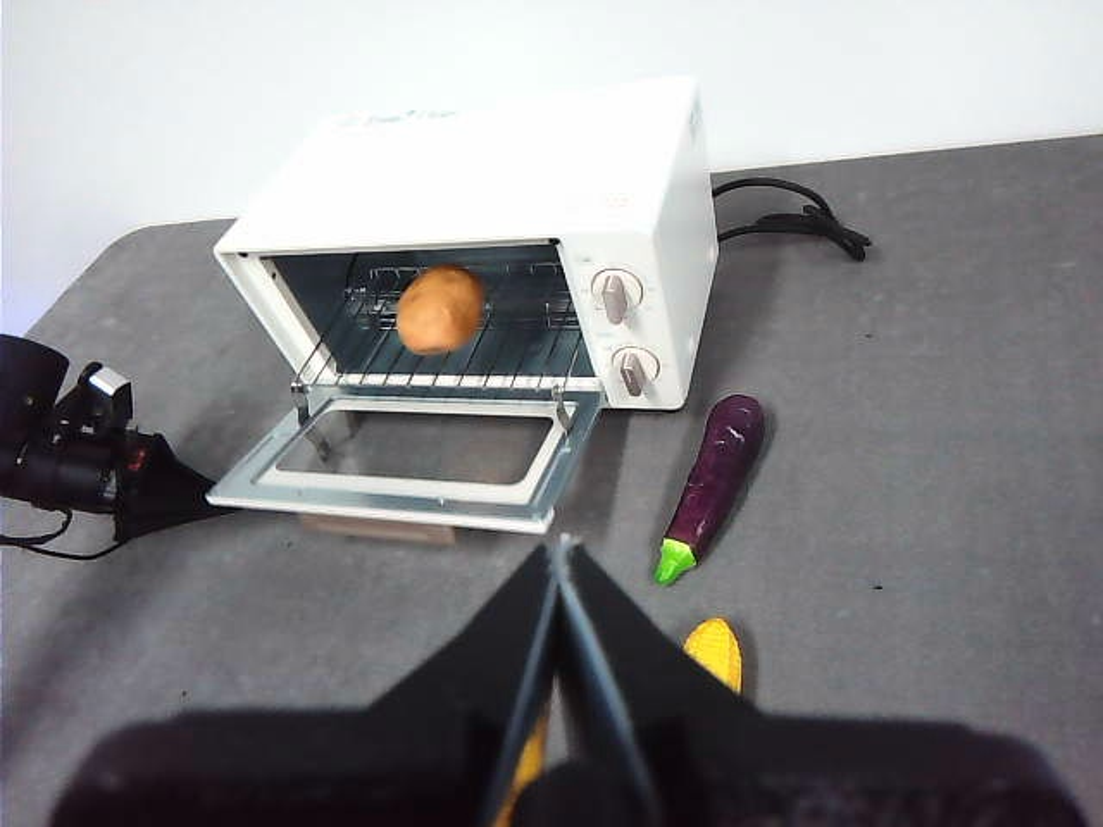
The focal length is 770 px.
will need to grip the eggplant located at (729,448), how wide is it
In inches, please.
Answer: Roughly 1.5 inches
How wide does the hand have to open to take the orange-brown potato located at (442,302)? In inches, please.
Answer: Roughly 2.7 inches
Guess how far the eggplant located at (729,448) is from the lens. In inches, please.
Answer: Roughly 22.6 inches
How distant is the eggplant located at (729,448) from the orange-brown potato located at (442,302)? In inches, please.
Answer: Roughly 9.8 inches
